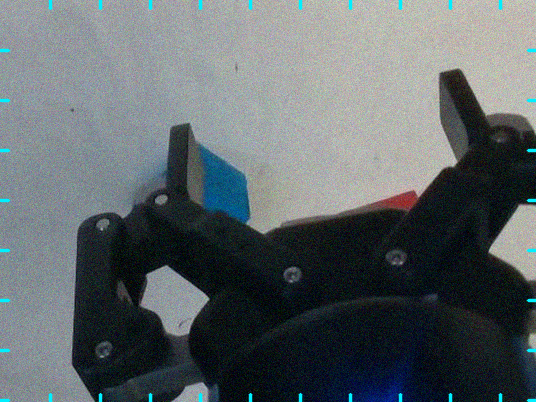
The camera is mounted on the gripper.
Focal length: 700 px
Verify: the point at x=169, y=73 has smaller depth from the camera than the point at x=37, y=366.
Yes.
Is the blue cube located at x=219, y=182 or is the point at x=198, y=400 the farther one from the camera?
point at x=198, y=400
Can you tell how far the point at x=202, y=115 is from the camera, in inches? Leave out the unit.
18.6
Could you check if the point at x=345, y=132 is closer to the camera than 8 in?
No.
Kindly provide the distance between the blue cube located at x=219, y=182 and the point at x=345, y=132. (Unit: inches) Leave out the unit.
3.8
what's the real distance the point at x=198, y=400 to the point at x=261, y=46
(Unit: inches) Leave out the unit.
14.7
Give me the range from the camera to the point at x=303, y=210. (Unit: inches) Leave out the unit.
20.9
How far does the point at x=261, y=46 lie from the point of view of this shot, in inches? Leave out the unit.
17.5
